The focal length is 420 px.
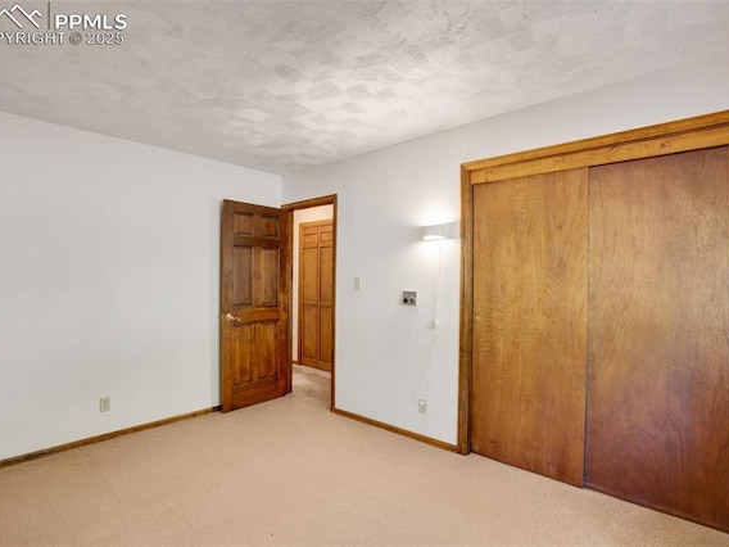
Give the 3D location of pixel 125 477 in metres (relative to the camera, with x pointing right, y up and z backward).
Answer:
(-1.57, -1.34, -2.79)

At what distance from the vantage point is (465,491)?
8.44 ft

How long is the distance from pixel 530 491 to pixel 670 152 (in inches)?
85.6

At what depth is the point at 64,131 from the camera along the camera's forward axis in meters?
3.21

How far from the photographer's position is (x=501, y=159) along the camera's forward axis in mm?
2908

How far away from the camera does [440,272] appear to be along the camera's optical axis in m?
3.24

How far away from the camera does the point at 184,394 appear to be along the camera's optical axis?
3932 mm

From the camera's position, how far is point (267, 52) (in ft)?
6.91

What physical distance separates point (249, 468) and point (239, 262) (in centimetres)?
201

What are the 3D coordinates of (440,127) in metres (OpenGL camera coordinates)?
(0.59, 1.12, -3.17)

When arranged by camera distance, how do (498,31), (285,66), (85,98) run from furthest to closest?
(85,98) > (285,66) > (498,31)

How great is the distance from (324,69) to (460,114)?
110 cm

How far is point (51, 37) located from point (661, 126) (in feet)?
10.4

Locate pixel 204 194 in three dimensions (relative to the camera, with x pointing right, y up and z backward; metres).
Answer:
(-1.54, 0.76, -4.07)

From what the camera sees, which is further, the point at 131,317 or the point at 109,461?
the point at 131,317

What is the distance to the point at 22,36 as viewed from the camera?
6.64 feet

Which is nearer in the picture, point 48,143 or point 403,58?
point 403,58

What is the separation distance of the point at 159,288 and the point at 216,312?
1.95 feet

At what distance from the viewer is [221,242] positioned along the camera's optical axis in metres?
4.09

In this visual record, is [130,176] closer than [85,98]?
No

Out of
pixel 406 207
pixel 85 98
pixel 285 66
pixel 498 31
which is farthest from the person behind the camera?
pixel 406 207

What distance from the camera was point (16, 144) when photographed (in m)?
3.00

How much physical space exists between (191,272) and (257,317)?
785 mm
